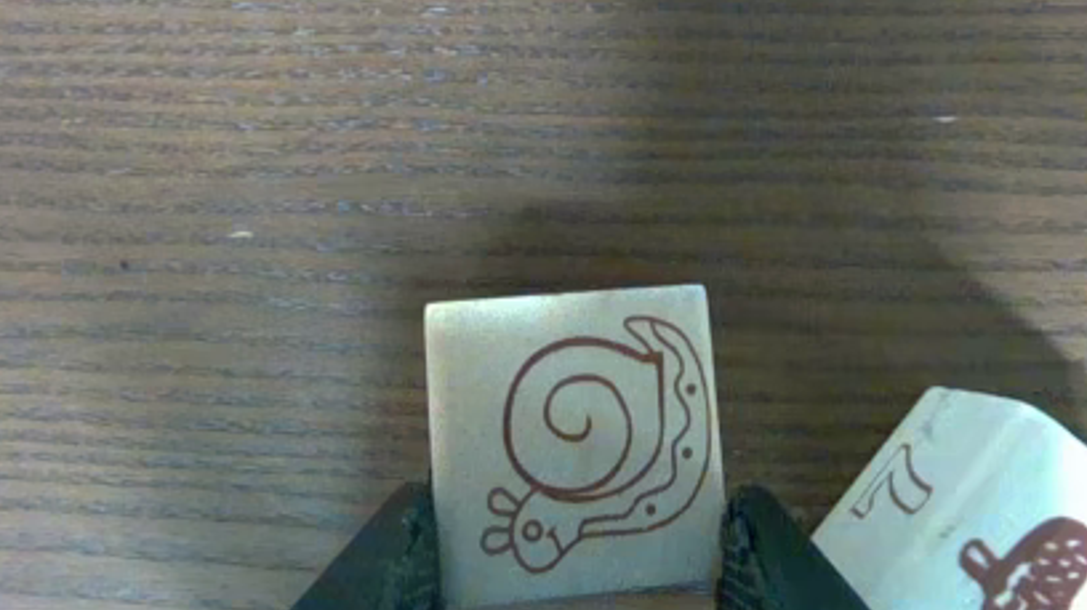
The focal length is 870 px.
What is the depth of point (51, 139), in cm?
12.4
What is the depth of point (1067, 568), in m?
0.087
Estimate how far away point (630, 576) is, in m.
0.086
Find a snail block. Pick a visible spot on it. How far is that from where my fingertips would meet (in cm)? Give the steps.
Where the fingertips would meet: at (571, 534), depth: about 9.5 cm
Snail block: at (576, 427), depth: about 8.8 cm
Ahead = object depth - fingertip depth = 8.8 - 9.5 = -0.7 cm
Right of the fingertips: about 0.1 cm
Down from the fingertips: about -1.3 cm
Straight-line distance = sqrt(ahead^2 + right^2 + down^2) = sqrt((-0.7)^2 + 0.1^2 + (-1.3)^2) = 1.5 cm
